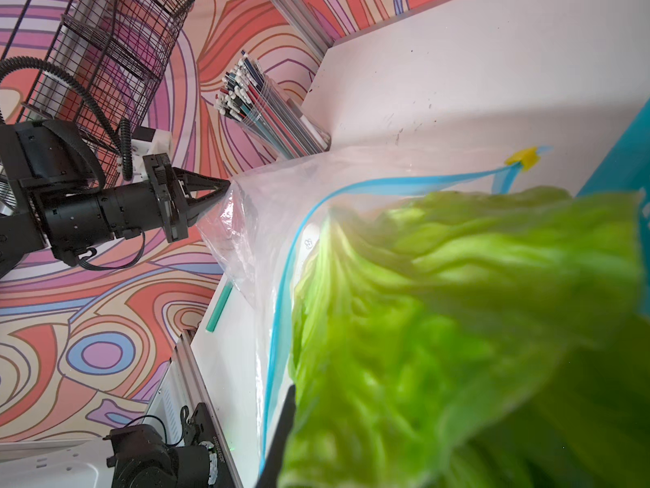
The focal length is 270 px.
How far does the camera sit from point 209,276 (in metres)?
0.638

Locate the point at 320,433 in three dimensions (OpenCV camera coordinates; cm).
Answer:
(-0.1, 4.6, 7.1)

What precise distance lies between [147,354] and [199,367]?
15.9cm

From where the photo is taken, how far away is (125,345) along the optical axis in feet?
1.846

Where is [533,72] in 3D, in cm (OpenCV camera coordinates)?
(21.1, -16.3, 29.1)

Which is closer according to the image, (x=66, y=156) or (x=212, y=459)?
(x=66, y=156)

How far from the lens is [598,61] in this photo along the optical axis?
0.257 m

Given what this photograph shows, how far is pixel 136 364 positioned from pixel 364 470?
2.329 feet

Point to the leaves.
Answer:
(457,316)

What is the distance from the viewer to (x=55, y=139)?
265mm

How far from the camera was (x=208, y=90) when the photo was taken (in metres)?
0.543

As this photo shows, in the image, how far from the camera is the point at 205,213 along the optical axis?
0.370 meters

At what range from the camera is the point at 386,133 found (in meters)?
0.403

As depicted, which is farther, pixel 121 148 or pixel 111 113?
pixel 111 113

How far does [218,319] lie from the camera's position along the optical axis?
55.1 centimetres

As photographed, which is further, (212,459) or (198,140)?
(198,140)

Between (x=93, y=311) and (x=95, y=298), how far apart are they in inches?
1.05

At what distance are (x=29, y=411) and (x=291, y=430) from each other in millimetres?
745
